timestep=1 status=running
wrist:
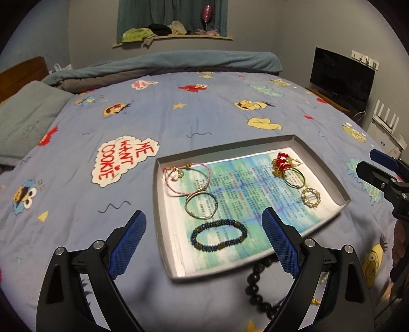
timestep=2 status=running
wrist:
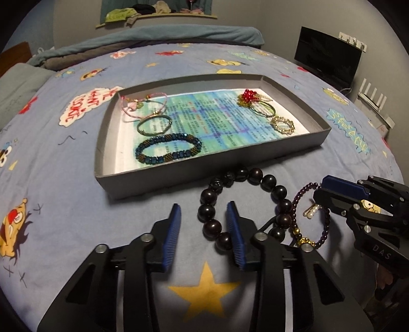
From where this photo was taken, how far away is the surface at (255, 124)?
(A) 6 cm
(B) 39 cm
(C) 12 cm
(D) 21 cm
D
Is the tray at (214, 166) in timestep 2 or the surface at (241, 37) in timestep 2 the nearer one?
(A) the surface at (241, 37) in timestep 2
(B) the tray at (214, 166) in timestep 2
B
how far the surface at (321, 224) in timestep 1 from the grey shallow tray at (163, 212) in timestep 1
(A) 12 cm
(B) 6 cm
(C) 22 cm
C
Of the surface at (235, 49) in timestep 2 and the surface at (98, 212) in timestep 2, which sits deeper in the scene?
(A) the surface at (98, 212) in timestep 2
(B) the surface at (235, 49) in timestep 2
B
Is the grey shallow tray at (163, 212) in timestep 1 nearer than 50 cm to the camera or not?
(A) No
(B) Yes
B
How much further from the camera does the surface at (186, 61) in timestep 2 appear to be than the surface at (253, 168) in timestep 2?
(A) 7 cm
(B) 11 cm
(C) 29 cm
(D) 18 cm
C
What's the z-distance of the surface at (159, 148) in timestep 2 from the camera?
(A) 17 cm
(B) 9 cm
A
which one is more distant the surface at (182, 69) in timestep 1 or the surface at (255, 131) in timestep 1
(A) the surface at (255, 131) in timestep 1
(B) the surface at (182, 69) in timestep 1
B
